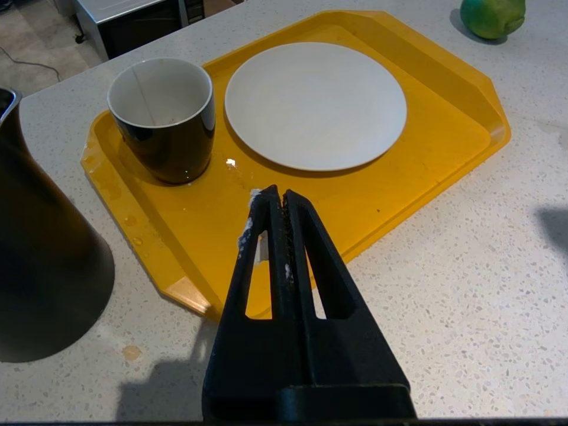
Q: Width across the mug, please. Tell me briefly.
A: Something like 8.2cm.
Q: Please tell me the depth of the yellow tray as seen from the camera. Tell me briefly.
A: 36.8cm.
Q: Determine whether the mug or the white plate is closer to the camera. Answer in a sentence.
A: The mug is the nearer one.
